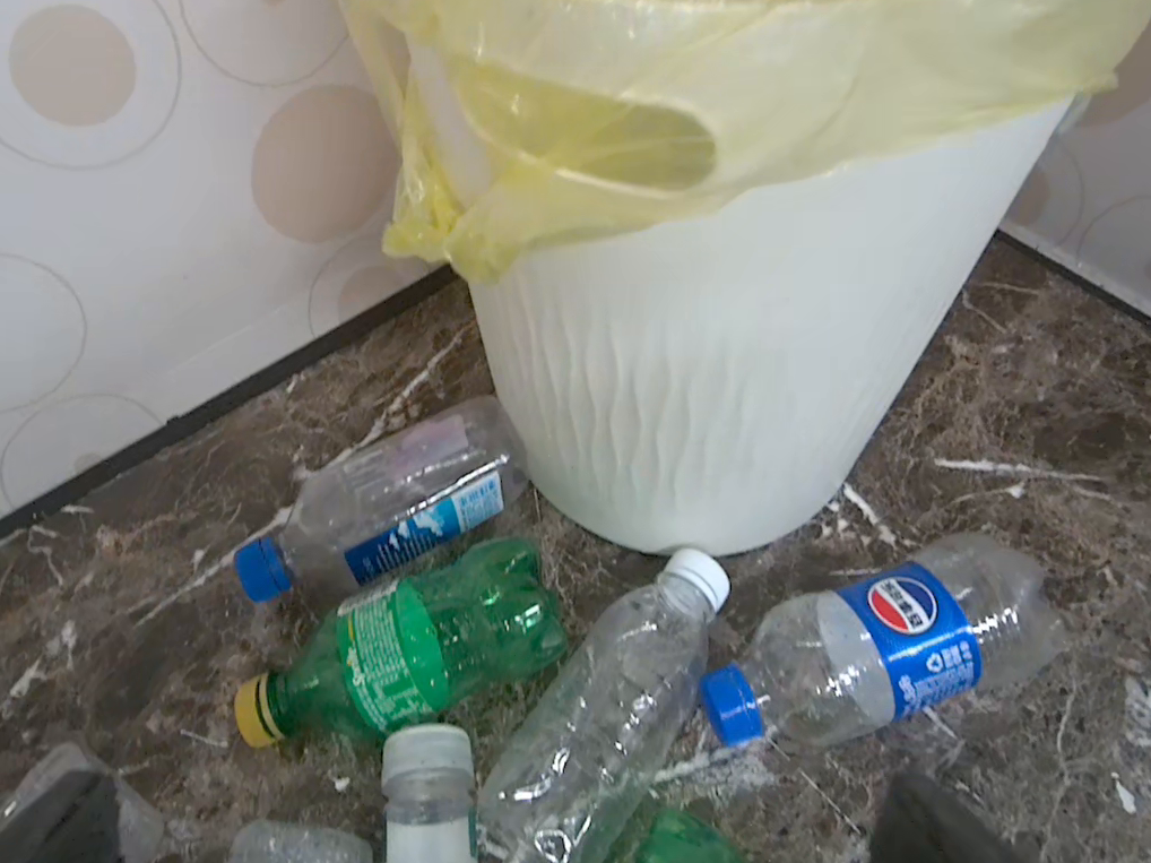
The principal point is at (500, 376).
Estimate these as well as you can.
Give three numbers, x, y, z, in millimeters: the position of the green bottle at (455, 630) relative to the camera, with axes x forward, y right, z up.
(346, -19, -105)
